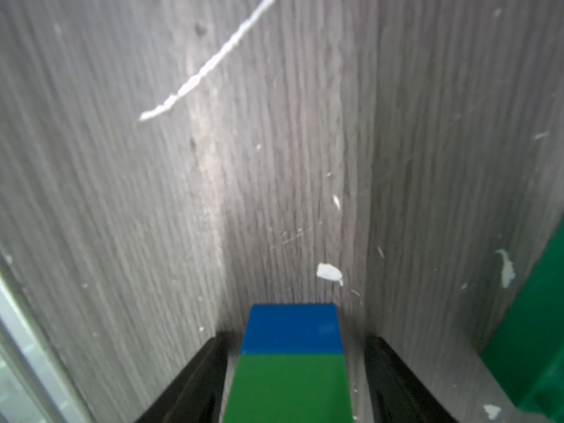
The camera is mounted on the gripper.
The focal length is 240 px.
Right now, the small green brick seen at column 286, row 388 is 0.036 m from the gripper tips.
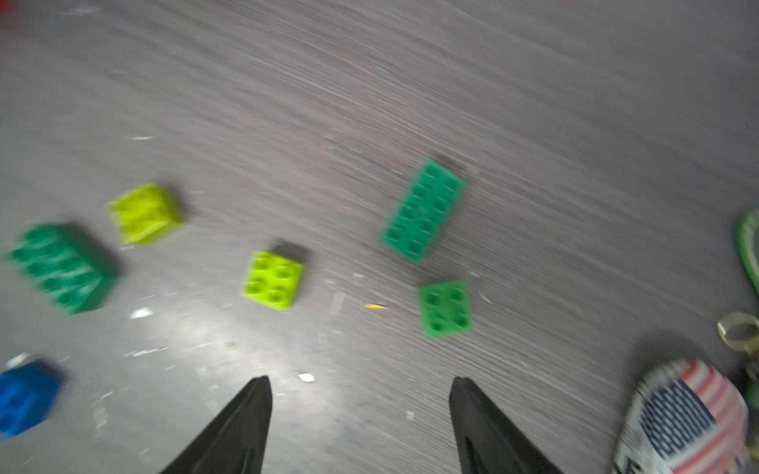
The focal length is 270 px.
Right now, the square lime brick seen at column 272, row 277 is 0.119 m from the gripper tips.
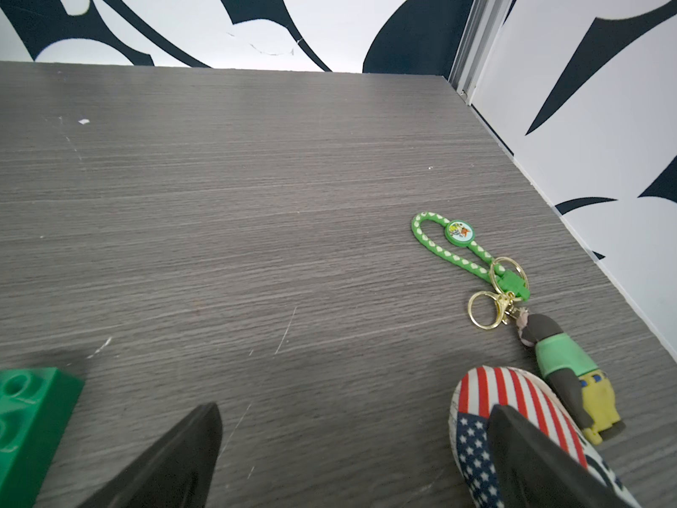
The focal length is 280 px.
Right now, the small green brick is 0.138 m from the gripper tips.
